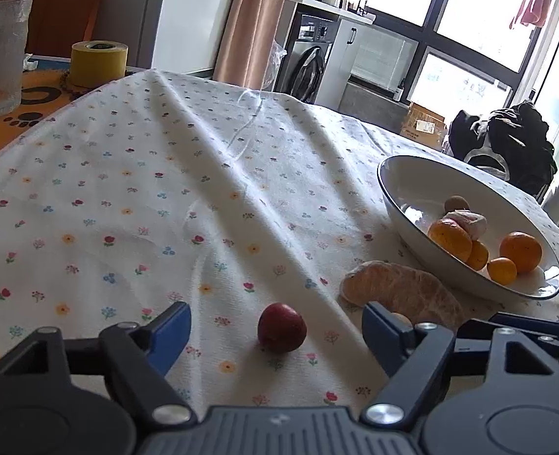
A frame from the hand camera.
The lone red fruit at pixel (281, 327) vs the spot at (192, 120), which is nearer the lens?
lone red fruit at pixel (281, 327)

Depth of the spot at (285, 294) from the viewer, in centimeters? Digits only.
21.2

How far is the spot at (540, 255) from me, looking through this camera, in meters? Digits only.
0.278

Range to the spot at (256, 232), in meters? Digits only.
0.244

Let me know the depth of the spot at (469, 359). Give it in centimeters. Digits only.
8.3

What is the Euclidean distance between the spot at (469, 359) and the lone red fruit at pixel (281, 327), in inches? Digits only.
4.0

